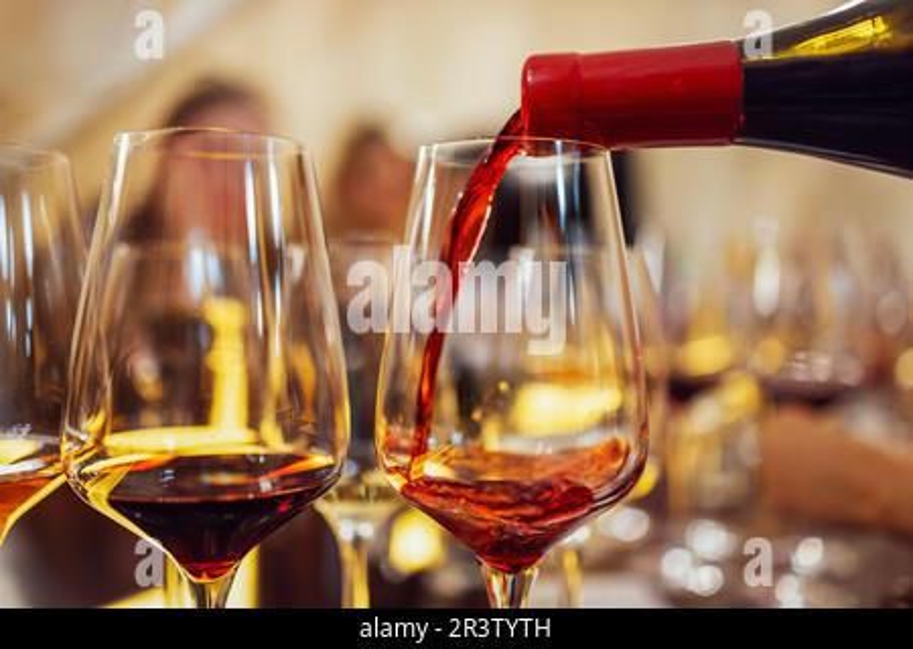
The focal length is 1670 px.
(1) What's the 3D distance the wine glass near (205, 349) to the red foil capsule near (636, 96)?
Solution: 15.4 cm
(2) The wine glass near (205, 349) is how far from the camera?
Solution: 47.9 cm
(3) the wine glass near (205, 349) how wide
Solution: 7.7 cm
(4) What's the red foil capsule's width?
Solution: 2.9 cm
